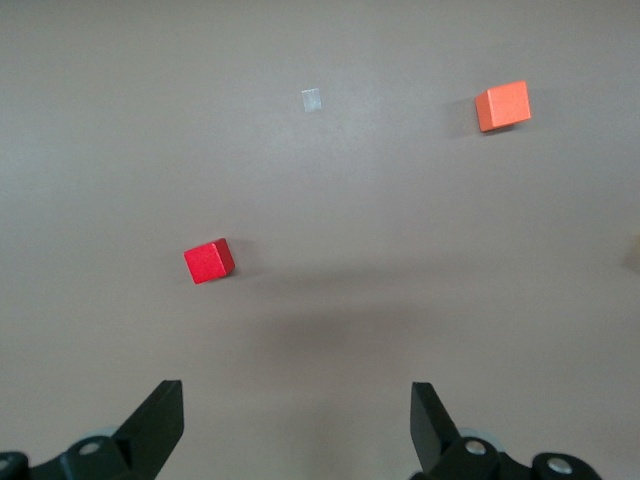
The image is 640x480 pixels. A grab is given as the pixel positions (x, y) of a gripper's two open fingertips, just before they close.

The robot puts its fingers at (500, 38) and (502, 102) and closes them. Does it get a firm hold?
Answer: No

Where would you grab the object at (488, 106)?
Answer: [[496, 79], [500, 138]]

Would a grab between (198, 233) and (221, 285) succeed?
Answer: Yes

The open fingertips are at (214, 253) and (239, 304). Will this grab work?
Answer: No

